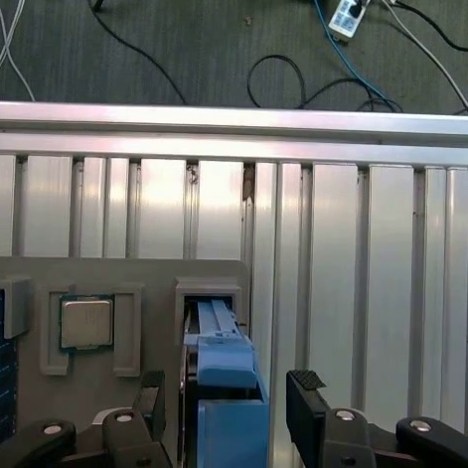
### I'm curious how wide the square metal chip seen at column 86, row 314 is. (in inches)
Around 1.3 inches across.

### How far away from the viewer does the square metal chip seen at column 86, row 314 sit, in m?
Looks like 0.255 meters.

